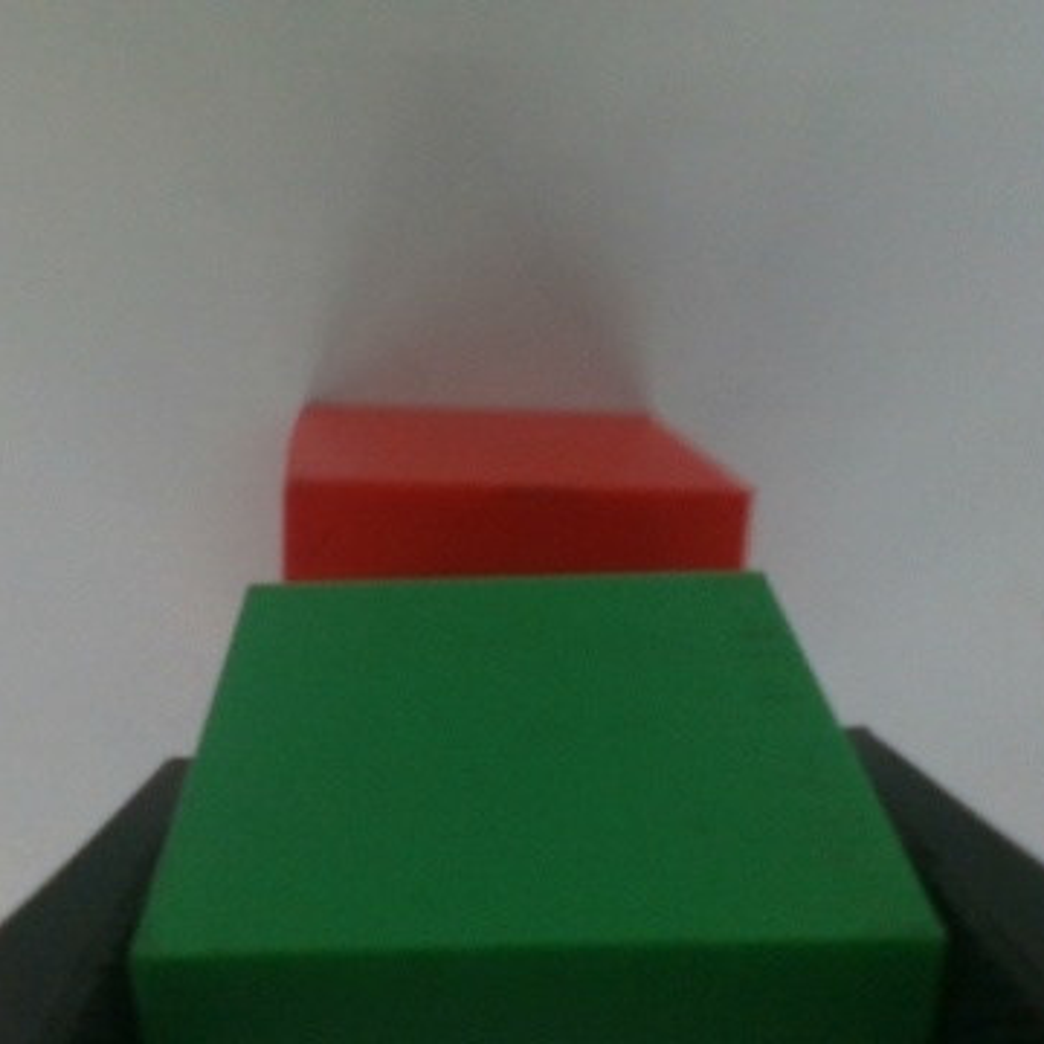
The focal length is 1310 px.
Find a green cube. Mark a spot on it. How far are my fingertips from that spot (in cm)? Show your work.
Where the fingertips would meet: pixel (516, 844), depth: about 11.9 cm
Green cube: pixel (535, 836), depth: about 8.7 cm
Ahead = object depth - fingertip depth = 8.7 - 11.9 = -3.2 cm
Right of the fingertips: about 0.0 cm
Down from the fingertips: about -0.8 cm
Total distance = sqrt(ahead^2 + right^2 + down^2) = sqrt((-3.2)^2 + 0.0^2 + (-0.8)^2) = 3.3 cm
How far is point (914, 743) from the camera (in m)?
0.196
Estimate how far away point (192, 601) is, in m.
0.184
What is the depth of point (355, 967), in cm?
8.0
